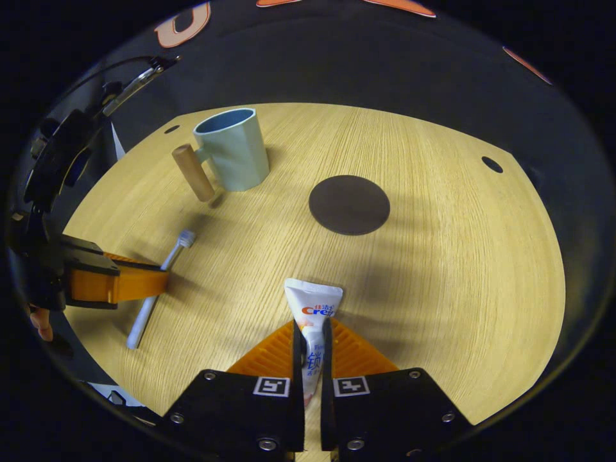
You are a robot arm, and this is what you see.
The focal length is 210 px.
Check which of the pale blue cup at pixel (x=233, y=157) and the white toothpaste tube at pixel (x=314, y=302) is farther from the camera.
the pale blue cup
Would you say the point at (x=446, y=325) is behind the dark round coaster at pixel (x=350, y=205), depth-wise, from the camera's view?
no
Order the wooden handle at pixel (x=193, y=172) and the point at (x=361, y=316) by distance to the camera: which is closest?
the point at (x=361, y=316)
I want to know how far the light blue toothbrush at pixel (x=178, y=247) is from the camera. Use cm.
17.9 cm
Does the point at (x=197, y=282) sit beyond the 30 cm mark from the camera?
no
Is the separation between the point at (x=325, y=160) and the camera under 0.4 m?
yes
